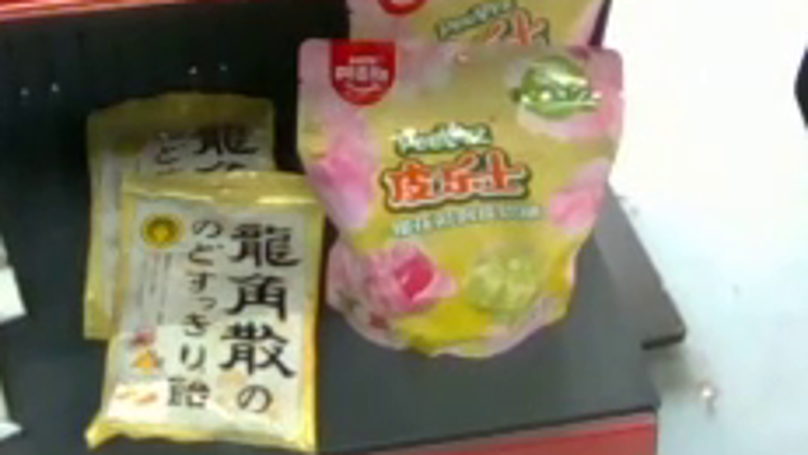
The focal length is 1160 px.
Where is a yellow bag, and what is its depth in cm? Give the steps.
Pixel: (211, 351)
Opposite edges: (119, 306), (315, 315)
Span in the image = sqrt((315 - 119)^2 + (315 - 306)^2) = 196 px
True span: about 12.0 cm
Depth = focal length * true span / span in the image = 1160 * 12.0 / 196 = 71.0 cm
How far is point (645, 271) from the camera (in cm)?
138.1
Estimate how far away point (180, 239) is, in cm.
73.6
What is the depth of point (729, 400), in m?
1.280
